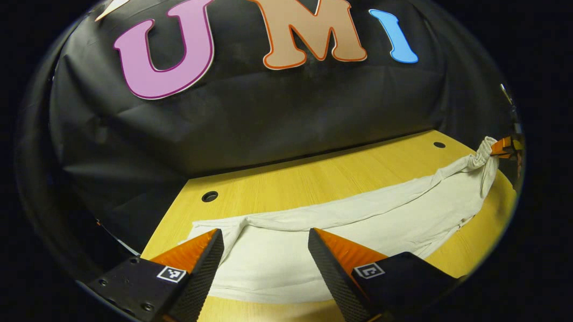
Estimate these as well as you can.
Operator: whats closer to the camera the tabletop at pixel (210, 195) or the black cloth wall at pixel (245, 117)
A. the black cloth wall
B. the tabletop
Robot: A
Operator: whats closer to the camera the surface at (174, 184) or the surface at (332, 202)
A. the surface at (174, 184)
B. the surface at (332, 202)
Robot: B
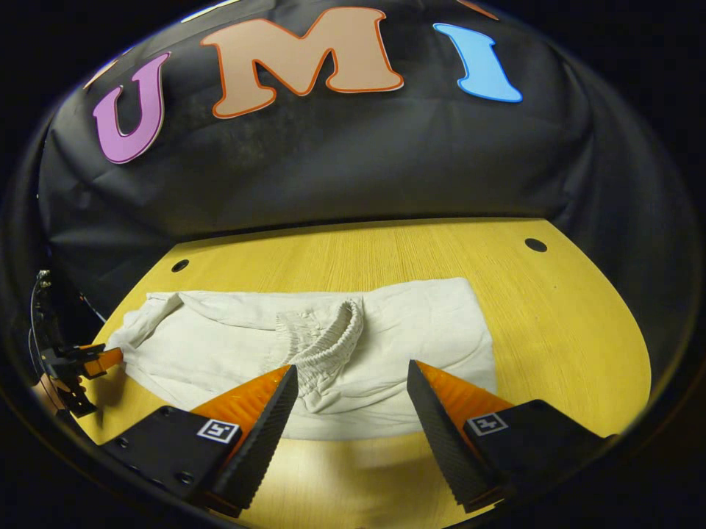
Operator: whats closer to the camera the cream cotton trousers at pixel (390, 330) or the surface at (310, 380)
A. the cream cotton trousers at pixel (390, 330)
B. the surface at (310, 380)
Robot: B
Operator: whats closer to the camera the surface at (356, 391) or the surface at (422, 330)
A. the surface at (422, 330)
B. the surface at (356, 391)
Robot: B
